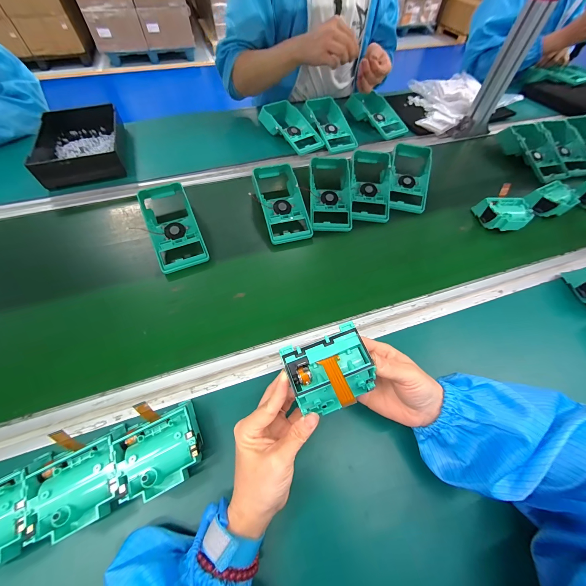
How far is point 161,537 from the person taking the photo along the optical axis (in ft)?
0.770

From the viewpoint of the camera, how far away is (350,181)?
1.727 feet

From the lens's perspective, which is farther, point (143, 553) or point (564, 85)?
point (564, 85)

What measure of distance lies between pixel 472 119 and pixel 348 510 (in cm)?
90.8

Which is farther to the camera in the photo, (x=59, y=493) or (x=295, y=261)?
(x=295, y=261)

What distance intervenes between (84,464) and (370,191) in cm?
59.8

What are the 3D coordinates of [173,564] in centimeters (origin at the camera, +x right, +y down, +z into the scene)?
(-9.6, 21.8, 20.7)

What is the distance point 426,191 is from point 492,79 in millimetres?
386

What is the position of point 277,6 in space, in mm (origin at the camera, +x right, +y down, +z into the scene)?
(-37, -693, 624)

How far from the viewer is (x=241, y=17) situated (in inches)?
24.86

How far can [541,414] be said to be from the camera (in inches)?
9.10

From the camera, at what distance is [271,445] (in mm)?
230

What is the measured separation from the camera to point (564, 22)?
912mm

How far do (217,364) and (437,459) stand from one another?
272 millimetres

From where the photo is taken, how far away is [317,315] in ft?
1.868

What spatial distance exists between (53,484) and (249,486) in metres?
0.192

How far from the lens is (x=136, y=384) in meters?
0.331

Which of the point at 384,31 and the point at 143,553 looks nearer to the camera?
the point at 143,553

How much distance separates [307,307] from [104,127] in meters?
0.698

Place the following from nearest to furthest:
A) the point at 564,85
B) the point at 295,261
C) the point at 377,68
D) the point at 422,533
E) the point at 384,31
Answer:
the point at 422,533
the point at 295,261
the point at 377,68
the point at 384,31
the point at 564,85

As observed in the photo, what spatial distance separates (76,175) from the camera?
529 mm

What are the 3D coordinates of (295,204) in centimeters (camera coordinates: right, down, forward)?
(0.5, -17.3, 50.5)

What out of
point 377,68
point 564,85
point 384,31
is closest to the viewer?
point 377,68
